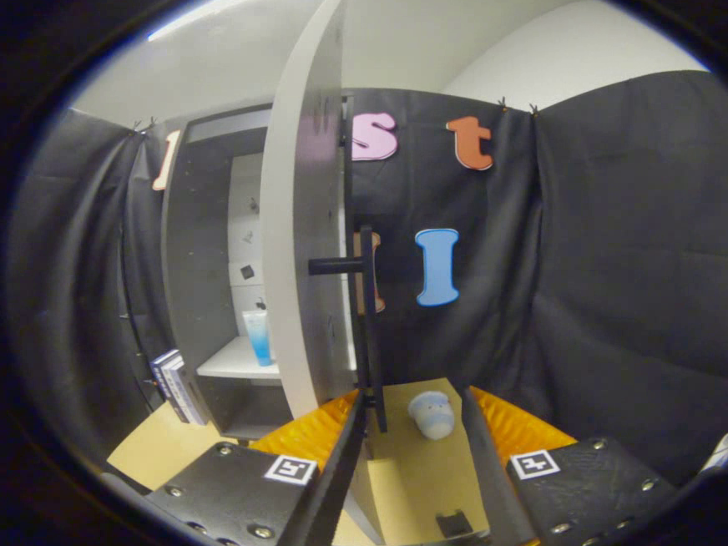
(1) Depth to the tan tabletop at (420, 477), please.
Solution: 48.0 centimeters
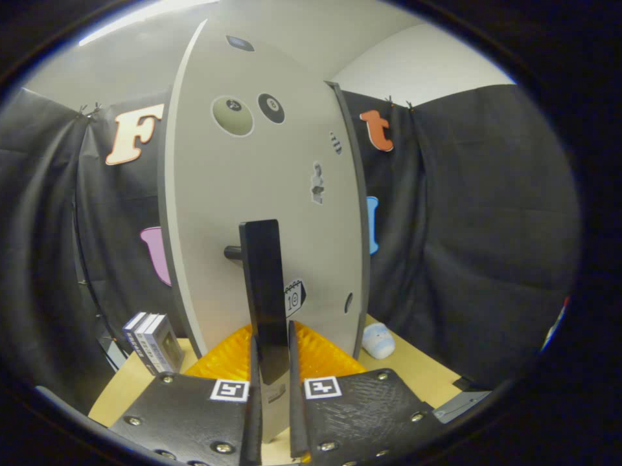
(2) Depth to the spot at (336, 369), please.
Solution: 7.8 centimeters
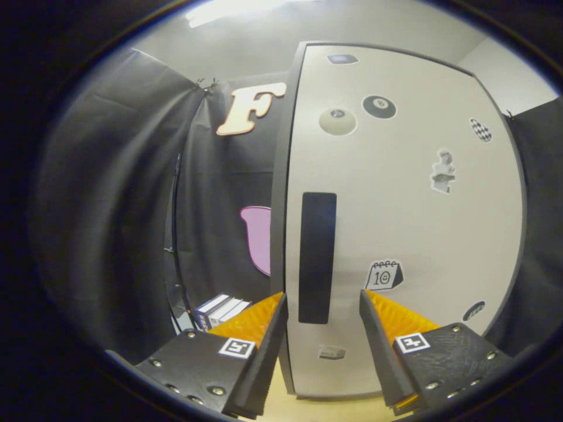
(3) Depth to the spot at (243, 290), please.
Solution: 55.0 centimeters
